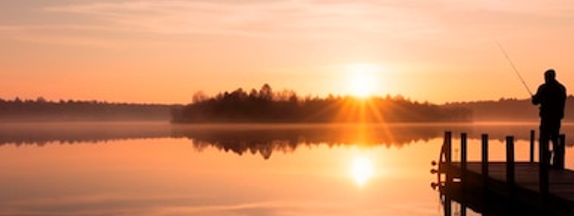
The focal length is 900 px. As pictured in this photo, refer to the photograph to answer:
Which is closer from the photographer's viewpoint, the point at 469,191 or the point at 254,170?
the point at 469,191

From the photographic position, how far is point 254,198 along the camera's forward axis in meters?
27.7

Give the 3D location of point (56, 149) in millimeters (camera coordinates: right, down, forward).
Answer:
(-15772, 2850, 62852)

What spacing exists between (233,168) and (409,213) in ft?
57.6

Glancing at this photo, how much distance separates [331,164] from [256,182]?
10.5 metres

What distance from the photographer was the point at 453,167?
33.1 m

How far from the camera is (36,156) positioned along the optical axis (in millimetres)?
52479

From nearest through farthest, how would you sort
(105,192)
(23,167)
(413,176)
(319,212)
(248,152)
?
1. (319,212)
2. (105,192)
3. (413,176)
4. (23,167)
5. (248,152)

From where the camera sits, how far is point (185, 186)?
1252 inches

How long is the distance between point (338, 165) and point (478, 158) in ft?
33.4

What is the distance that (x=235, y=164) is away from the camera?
43286mm

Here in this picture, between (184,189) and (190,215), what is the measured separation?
7224mm

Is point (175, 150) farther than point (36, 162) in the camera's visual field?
Yes

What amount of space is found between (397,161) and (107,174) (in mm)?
15453

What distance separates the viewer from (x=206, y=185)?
1272 inches

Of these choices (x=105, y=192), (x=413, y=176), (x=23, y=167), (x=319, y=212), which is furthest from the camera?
(x=23, y=167)

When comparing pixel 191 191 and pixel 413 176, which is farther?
pixel 413 176

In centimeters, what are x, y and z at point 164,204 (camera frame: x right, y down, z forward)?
(-352, 279, 2615)

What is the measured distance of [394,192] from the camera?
96.6 feet

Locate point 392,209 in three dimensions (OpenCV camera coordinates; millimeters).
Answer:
(2915, 2794, 24635)

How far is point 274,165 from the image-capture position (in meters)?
41.9

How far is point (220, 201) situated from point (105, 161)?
21902 millimetres

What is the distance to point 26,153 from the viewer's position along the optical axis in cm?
5612
